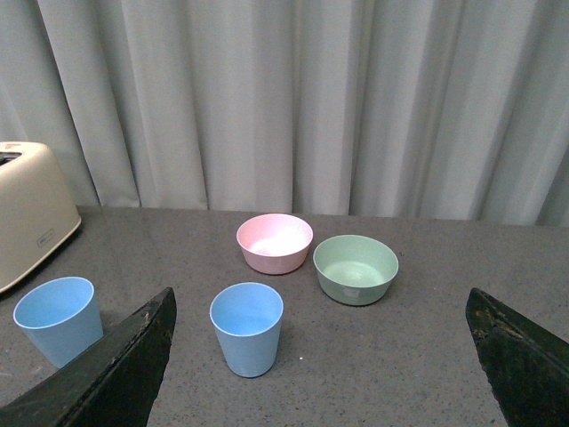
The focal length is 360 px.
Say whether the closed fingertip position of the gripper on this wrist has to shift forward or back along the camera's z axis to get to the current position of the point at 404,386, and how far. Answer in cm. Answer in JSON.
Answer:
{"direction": "forward", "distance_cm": 28.0}

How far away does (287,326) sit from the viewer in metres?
0.45

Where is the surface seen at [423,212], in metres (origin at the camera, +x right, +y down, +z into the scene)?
(0.285, -0.012, 0.725)

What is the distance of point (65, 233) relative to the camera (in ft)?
1.96

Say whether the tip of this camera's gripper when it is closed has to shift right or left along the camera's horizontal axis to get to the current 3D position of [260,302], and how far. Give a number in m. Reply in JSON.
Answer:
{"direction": "left", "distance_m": 0.036}

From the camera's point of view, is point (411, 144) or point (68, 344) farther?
point (411, 144)

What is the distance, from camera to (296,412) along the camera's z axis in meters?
0.36

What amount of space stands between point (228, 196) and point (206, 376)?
0.38 m

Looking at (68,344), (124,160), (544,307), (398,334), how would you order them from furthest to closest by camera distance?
(124,160)
(544,307)
(398,334)
(68,344)

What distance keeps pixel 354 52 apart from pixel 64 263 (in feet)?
1.86

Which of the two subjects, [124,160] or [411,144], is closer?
[411,144]

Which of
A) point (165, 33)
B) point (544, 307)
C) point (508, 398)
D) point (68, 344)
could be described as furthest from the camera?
point (165, 33)

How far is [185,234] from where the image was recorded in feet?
2.09

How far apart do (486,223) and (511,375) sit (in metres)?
0.68

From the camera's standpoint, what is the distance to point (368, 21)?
1.772 ft

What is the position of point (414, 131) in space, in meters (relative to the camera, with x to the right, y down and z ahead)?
(0.224, -0.150, 0.610)

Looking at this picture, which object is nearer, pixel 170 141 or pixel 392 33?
pixel 392 33

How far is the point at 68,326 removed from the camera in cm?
36.3

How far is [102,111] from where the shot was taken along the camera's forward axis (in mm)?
605

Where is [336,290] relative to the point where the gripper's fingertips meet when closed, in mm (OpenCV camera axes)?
(60, 73, 368)

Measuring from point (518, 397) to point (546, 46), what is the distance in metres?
0.67

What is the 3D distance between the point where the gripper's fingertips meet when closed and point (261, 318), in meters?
0.34

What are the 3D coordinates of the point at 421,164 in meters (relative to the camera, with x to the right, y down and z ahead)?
(0.259, -0.102, 0.668)

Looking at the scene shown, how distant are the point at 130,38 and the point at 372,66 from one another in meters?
0.38

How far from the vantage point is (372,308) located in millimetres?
480

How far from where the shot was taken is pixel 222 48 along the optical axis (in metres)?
0.55

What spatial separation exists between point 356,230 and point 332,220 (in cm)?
5.4
